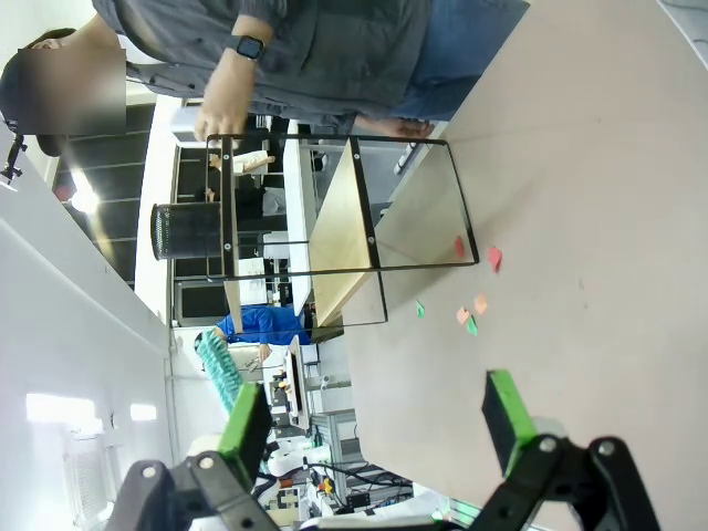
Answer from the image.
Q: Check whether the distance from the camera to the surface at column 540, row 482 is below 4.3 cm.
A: nope
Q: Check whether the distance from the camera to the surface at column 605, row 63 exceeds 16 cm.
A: yep
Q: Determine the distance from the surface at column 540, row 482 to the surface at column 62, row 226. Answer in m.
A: roughly 3.473 m
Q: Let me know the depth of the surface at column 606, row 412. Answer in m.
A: The surface at column 606, row 412 sits about 0.318 m away.
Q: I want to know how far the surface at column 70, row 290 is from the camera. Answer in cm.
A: Looks like 265.2 cm.
